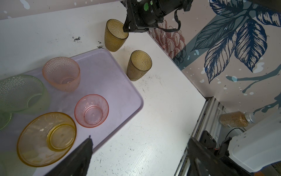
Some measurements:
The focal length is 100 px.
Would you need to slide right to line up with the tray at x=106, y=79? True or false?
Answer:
False
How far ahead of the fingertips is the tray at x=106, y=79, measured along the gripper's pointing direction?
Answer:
About 10.5 in
